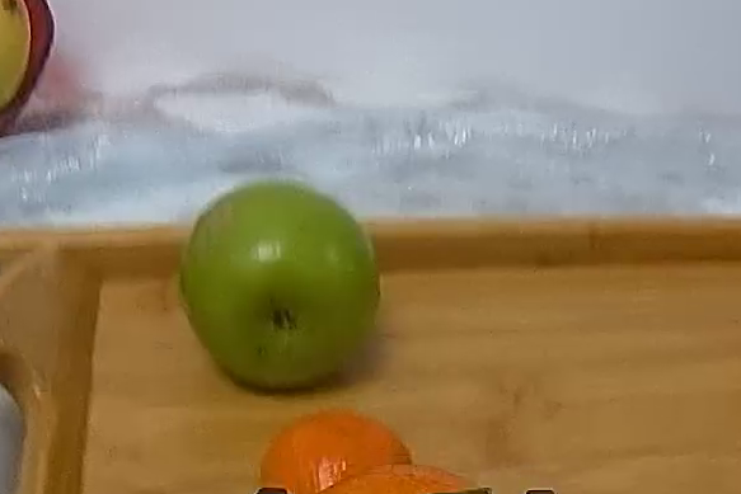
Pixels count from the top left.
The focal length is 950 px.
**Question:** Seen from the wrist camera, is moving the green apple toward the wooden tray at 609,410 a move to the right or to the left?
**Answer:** Right

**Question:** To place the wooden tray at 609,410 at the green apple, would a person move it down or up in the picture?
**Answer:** Up

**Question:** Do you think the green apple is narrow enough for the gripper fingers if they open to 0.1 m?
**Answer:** Yes

